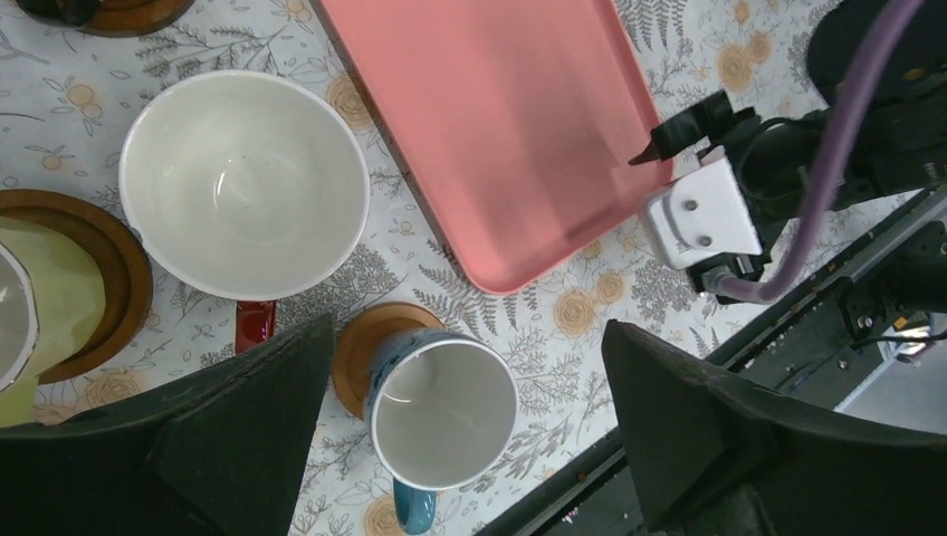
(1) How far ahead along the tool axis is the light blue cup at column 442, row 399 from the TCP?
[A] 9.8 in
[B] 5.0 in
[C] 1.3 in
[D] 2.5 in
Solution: [D]
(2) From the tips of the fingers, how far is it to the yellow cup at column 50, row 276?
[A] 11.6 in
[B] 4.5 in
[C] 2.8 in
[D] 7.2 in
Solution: [D]
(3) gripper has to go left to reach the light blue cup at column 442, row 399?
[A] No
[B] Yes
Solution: [B]
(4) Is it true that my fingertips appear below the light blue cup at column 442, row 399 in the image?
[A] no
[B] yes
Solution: [A]
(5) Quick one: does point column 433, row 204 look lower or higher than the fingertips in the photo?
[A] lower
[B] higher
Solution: [B]
